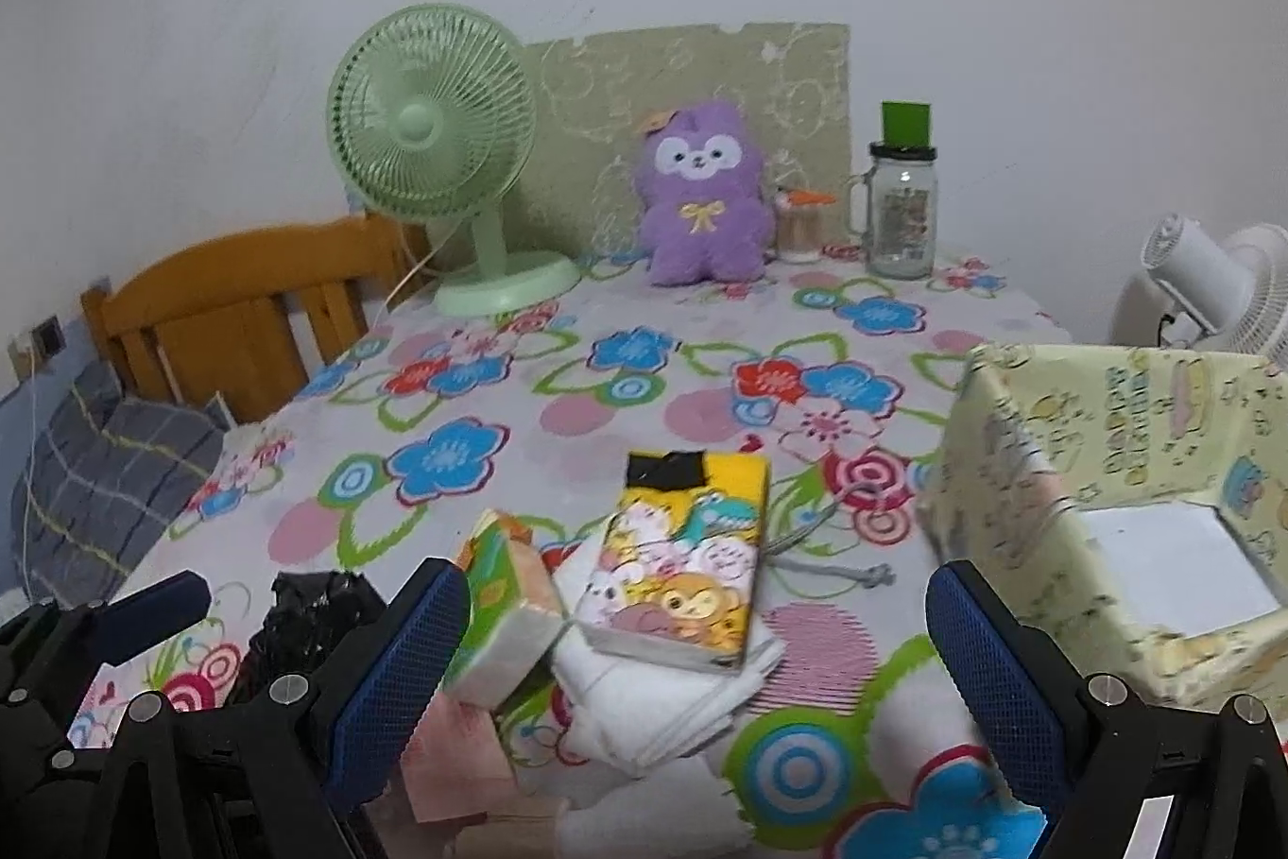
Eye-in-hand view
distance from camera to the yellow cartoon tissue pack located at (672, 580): 0.176 m
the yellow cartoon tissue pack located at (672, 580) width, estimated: 0.050 m
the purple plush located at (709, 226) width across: 0.130 m
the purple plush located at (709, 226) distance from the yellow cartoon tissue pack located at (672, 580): 0.467 m
